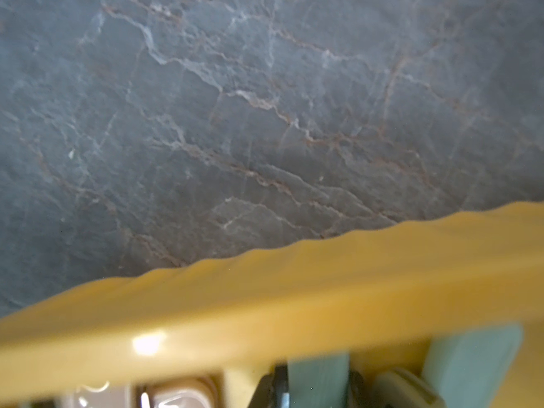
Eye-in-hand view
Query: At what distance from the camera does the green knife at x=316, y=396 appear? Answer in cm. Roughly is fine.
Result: roughly 8 cm
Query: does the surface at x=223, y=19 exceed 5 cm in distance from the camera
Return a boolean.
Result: true
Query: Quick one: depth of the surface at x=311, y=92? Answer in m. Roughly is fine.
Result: roughly 0.09 m
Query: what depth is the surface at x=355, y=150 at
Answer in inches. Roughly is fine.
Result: roughly 4 in
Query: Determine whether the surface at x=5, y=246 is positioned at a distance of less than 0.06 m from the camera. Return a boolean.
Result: false
